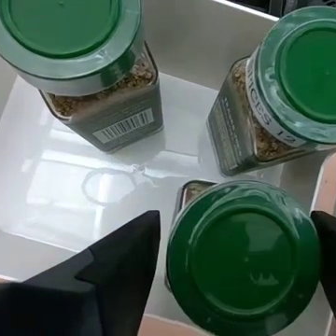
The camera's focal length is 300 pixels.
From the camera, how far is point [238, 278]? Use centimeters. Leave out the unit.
8.0
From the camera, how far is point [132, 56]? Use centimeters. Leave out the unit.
9.2
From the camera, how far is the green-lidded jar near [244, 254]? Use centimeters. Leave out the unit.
8.0
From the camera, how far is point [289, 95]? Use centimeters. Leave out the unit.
8.5
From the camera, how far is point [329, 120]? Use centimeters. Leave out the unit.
8.4
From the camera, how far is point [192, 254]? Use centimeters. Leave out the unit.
8.1
